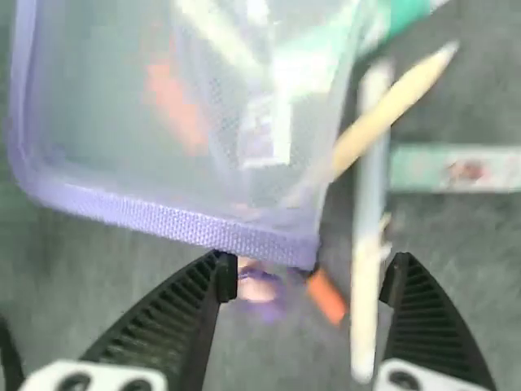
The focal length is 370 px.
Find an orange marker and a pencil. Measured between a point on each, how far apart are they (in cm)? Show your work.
Orange marker: at (326, 298), depth: about 16.9 cm
Pencil: at (391, 98), depth: about 14.5 cm
Offset across the image: about 8.8 cm
Depth offset = 16.9 - 14.5 = 2.4 cm
Distance = sqrt(offset across the image^2 + depth offset^2) = sqrt(8.8^2 + 2.4^2) = 9.1 cm
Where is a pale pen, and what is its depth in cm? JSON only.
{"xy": [367, 243], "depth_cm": 16.2}
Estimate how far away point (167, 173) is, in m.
0.158
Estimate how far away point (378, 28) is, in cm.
14.8
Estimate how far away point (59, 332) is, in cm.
18.6
